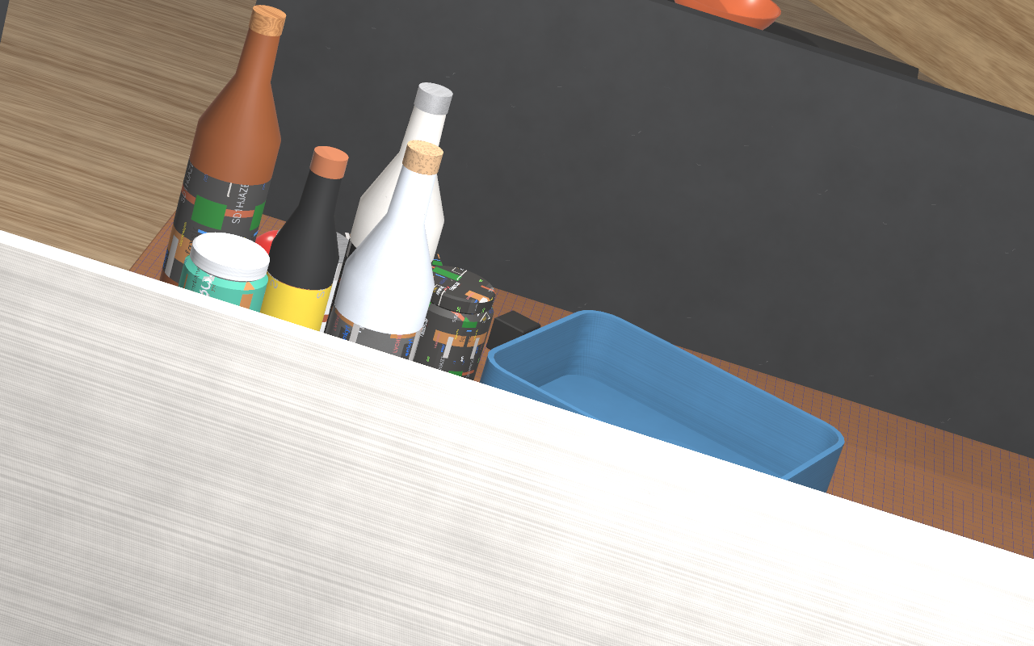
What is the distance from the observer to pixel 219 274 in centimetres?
230.2

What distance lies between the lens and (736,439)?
2.60 meters

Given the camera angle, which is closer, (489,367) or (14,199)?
(489,367)

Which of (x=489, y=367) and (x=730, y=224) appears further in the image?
(x=730, y=224)

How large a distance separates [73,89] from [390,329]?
2659 mm

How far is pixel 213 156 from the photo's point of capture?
245.7cm

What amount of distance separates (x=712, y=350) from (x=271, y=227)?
51.3 cm

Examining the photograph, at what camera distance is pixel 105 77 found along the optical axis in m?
4.90

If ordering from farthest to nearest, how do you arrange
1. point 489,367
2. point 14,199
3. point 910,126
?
point 14,199 > point 910,126 > point 489,367

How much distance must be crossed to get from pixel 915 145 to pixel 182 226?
81.0cm

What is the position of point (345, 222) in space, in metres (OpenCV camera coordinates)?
(-0.185, -0.108, 2.992)

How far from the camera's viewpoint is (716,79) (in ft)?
9.42

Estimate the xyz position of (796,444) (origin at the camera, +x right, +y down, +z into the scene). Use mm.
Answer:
(259, 112, 2564)

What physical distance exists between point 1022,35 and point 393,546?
171.92 inches

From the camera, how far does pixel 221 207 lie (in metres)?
2.47

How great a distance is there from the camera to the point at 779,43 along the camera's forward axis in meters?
2.85

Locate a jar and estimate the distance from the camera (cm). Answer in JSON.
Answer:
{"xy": [456, 322], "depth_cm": 250.6}

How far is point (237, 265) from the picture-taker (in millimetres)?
2301
